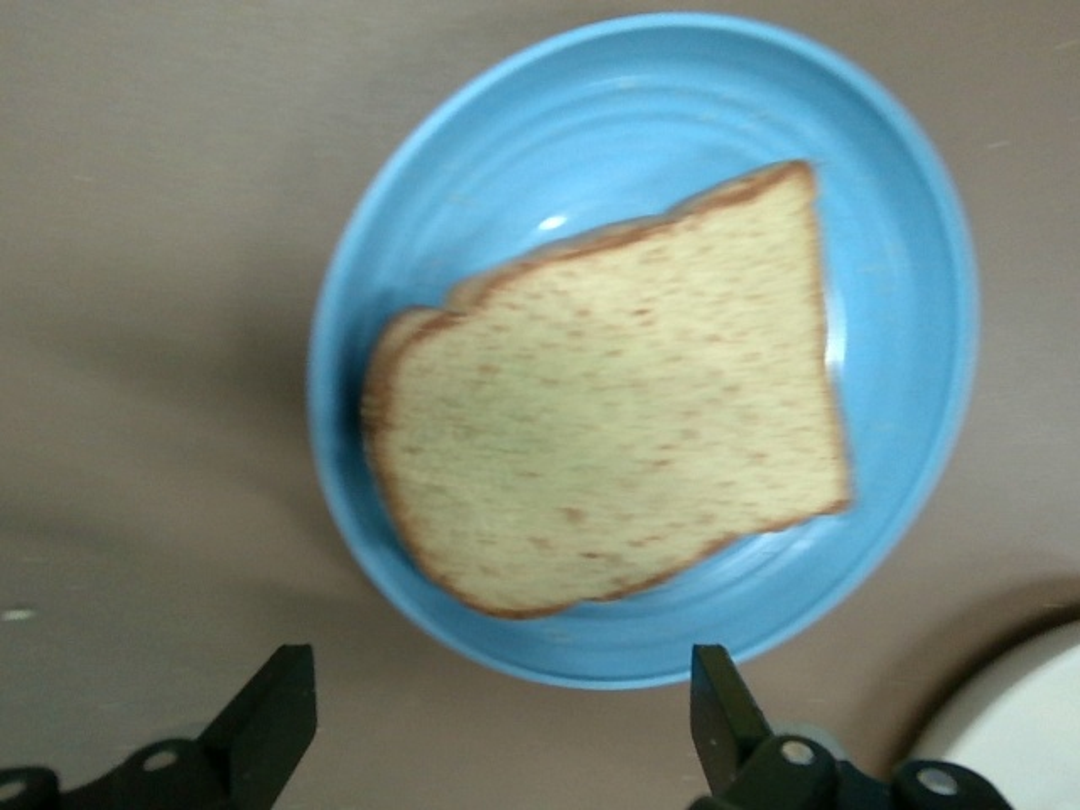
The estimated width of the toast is one hundred thirty-six millimetres.
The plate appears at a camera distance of one hundred seventy millimetres.
